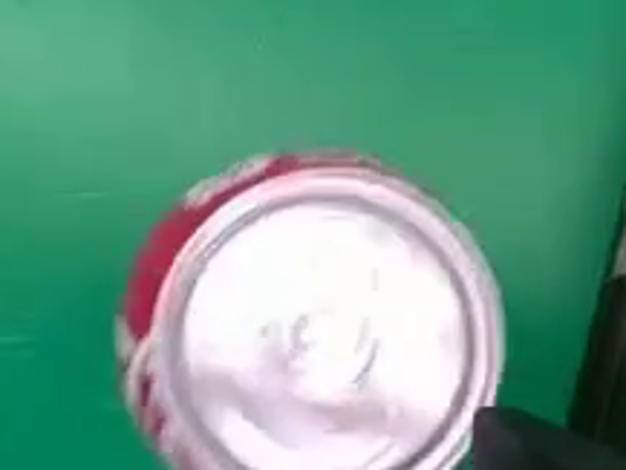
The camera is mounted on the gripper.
[request] Need the closer of the surface at <62, 416> and the surface at <362, 399> to the camera.
A) the surface at <362, 399> B) the surface at <62, 416>
[reply] A)
[request] Check whether the distance from the camera to the surface at <220, 235> is below 27 cm.
A) Yes B) No
[reply] A)
[request] Can you tell how far the surface at <566, 399> is from the camera?
A) 11 cm B) 7 cm C) 27 cm D) 17 cm
[reply] C)
[request] The surface at <105, 402> closer than 20 cm to the lens?
A) Yes B) No
[reply] B)
[request] What's the range from the camera to the surface at <488, 87>?
A) 111 cm B) 69 cm C) 44 cm D) 27 cm
[reply] D)
[request] Compute the depth of the surface at <506, 64> in camera coordinates.
A) 14 cm B) 8 cm C) 27 cm
[reply] C)
[request] How long would a straight line from the surface at <62, 416> to the surface at <488, 87> be?
A) 15 cm B) 29 cm C) 58 cm D) 114 cm
[reply] A)
